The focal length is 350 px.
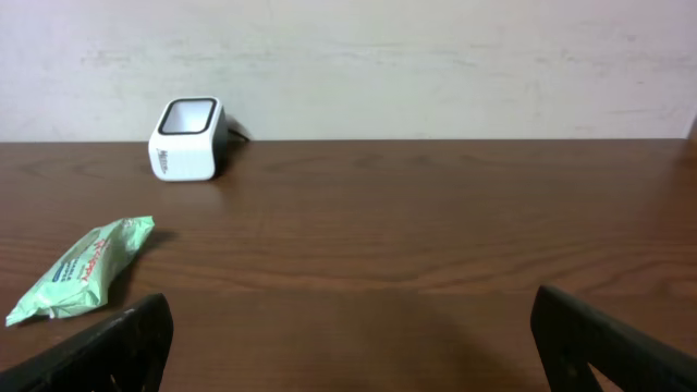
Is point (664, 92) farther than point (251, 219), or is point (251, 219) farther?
point (664, 92)

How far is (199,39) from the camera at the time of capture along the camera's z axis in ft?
1.74

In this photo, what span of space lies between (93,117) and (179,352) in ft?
1.71

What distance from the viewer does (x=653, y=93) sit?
0.55 meters

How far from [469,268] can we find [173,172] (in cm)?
39.5

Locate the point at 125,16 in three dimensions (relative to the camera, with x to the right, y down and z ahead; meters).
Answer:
(-0.325, -0.263, 0.518)

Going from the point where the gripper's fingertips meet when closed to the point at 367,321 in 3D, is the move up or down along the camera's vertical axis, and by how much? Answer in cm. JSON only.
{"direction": "down", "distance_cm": 6.7}

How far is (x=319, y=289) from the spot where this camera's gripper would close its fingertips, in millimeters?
227

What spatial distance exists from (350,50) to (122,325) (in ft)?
1.70

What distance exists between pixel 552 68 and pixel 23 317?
691mm

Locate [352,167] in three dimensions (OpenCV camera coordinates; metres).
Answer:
(0.010, -0.040, 0.517)

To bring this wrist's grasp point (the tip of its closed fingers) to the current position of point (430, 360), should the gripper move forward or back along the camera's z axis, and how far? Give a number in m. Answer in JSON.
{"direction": "forward", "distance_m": 0.156}

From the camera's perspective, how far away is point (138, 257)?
36.0cm

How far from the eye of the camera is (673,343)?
0.844ft

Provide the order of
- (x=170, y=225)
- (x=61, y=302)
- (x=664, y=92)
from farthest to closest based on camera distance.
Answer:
(x=664, y=92) → (x=170, y=225) → (x=61, y=302)

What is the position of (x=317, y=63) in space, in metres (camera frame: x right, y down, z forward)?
(-0.043, -0.201, 0.542)

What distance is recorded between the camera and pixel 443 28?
20.16 inches

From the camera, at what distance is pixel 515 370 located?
24.3 centimetres

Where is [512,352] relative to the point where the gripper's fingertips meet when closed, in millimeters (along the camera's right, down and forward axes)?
(122, 80, 160)

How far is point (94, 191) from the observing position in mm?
482

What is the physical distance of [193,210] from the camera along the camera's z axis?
1.421ft

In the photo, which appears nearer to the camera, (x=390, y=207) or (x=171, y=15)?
(x=390, y=207)

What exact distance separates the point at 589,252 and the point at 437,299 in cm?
17.2

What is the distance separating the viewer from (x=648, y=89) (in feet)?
1.79

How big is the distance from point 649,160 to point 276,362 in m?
0.58

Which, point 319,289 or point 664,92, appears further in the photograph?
point 664,92

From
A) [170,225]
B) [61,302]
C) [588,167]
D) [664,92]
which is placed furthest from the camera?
[664,92]
